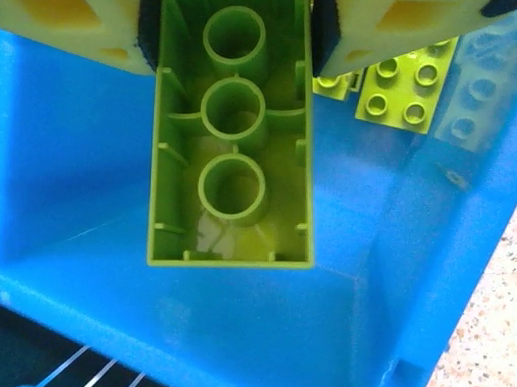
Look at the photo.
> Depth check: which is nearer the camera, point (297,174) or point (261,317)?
point (297,174)
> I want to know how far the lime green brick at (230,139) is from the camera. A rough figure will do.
0.08 m
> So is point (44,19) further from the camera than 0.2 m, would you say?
no
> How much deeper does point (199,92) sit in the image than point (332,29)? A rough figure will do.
0.02 m
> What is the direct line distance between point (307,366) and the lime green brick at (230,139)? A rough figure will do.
0.09 m
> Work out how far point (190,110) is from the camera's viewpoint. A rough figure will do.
0.09 m
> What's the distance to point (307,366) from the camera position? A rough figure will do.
0.14 m
